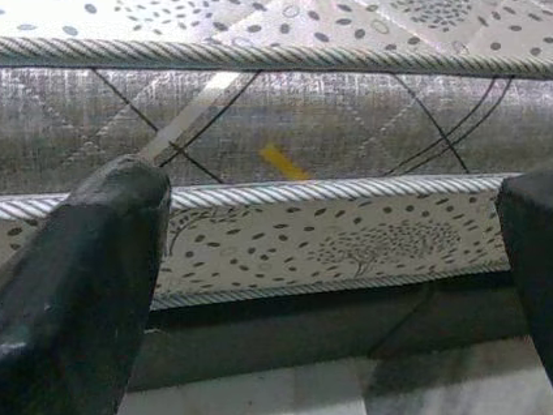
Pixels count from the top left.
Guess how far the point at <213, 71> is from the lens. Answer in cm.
24.8 cm.
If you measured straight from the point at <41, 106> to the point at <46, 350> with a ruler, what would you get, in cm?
20.0 cm.
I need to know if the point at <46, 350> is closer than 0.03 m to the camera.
No.
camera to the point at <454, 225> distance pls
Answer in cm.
36.0 cm.
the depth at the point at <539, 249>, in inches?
3.4 in.
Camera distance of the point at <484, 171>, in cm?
31.6 cm.
